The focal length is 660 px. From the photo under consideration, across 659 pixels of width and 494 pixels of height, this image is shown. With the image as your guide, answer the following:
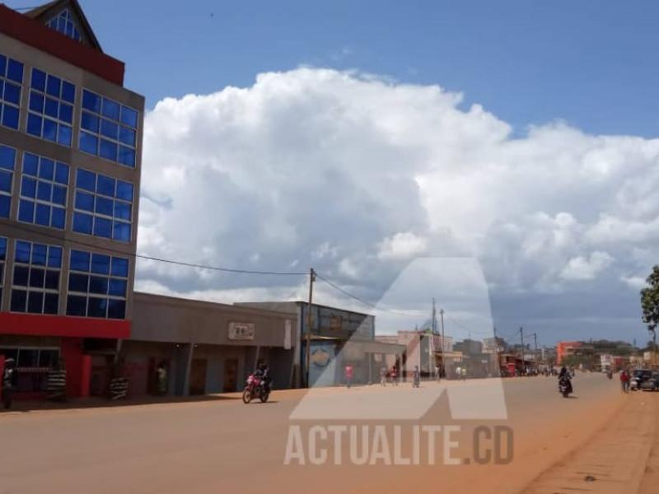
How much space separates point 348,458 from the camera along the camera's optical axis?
11562 mm

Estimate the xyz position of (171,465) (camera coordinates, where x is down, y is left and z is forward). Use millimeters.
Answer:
(3398, 2451, 10188)

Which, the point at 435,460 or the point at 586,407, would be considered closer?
the point at 435,460

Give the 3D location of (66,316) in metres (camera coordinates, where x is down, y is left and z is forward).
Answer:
(2.81, 10.62, 26.47)

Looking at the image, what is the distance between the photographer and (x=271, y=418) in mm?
19156

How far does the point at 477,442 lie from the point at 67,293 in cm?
1879

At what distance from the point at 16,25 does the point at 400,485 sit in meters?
23.7

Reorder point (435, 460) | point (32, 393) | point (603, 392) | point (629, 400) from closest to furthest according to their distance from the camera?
1. point (435, 460)
2. point (32, 393)
3. point (629, 400)
4. point (603, 392)

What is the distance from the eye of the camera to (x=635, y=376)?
161 ft

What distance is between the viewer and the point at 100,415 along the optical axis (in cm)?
1997

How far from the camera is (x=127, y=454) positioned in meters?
11.2

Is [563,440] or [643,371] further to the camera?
[643,371]

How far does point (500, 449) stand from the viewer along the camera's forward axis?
13.2 m

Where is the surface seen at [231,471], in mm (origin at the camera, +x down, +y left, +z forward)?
(3399, 1478, 9930)

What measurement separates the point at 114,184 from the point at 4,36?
733 cm

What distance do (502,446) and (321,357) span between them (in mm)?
36388

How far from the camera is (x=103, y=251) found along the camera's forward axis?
28.6m

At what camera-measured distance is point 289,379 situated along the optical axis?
46.2 meters

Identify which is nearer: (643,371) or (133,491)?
(133,491)

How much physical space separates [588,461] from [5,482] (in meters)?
9.62

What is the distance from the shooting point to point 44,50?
26.3 m

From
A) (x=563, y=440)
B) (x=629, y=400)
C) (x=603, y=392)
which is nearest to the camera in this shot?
(x=563, y=440)

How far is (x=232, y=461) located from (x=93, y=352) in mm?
19837
